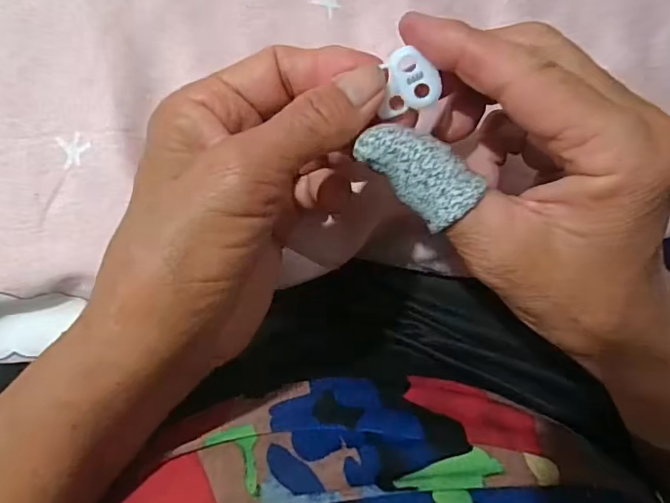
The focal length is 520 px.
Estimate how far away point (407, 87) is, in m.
0.174
